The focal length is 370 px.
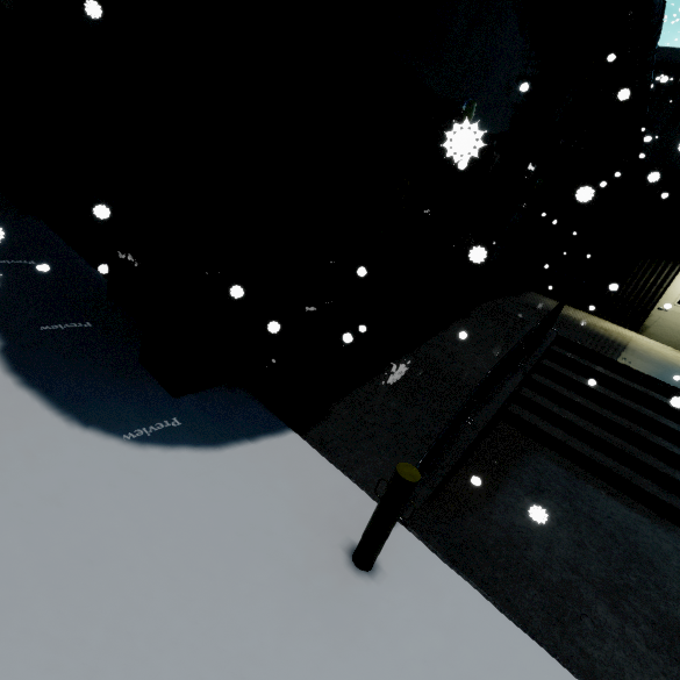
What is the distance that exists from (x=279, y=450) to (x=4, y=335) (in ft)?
12.9

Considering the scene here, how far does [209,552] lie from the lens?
125 inches

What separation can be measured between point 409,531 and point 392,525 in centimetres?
109

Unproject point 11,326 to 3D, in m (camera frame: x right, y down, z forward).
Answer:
(-4.50, -0.19, 4.97)

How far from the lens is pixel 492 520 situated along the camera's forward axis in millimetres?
4760

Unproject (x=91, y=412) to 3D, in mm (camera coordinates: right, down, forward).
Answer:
(-2789, 810, 4100)

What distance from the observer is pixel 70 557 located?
9.14ft

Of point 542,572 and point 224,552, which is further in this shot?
point 542,572

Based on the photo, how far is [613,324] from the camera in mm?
13263

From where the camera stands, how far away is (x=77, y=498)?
3213 millimetres

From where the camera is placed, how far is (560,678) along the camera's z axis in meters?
3.22

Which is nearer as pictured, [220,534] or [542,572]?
[220,534]

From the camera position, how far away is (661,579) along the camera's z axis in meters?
4.81

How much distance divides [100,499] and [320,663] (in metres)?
2.26

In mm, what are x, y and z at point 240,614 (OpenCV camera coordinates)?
(-767, 2093, 2837)

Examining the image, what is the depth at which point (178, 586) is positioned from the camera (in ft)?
9.42

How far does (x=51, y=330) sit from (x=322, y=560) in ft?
15.8

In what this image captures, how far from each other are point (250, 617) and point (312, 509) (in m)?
1.18

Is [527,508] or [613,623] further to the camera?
[527,508]

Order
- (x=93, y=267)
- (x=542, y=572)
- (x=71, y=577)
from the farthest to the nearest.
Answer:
(x=93, y=267), (x=542, y=572), (x=71, y=577)

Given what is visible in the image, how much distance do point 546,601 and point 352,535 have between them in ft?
7.06

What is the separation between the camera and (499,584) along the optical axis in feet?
12.9

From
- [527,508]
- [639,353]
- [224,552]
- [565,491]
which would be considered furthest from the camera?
[639,353]
